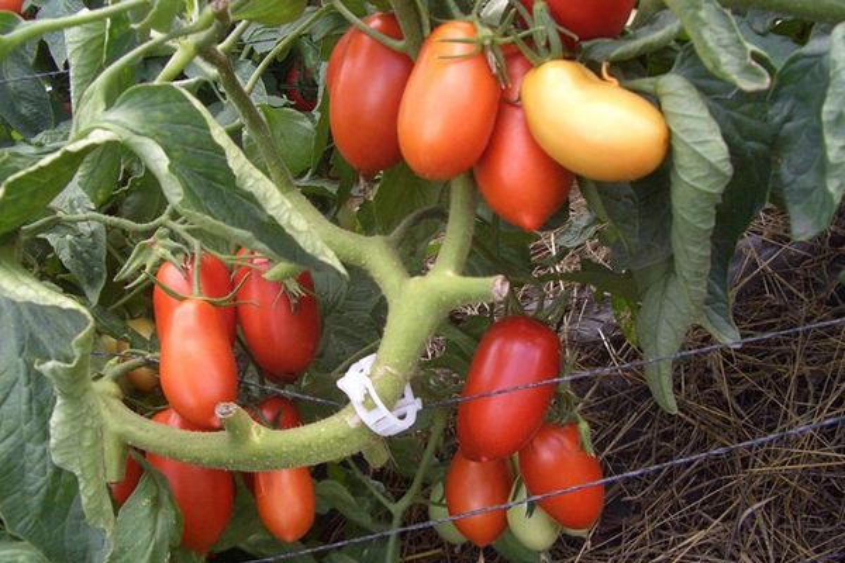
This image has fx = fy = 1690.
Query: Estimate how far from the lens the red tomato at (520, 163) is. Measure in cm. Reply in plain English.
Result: Looks like 68.5 centimeters.
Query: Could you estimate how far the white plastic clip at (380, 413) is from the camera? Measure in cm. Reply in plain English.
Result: Close to 71.1 centimeters.
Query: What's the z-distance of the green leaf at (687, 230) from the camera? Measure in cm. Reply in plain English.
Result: The green leaf at (687, 230) sits about 66.8 centimeters away.
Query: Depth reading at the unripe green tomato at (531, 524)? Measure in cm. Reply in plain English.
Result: 91.1 centimeters from the camera.
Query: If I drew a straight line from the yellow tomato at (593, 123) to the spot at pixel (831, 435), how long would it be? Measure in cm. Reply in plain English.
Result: Estimated: 59.5 centimeters.
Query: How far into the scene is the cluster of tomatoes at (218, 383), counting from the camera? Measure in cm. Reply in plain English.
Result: 75.6 centimeters or so.
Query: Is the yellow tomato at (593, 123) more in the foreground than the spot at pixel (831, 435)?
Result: yes
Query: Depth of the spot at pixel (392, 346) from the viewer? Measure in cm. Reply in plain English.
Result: 71.2 centimeters, roughly.
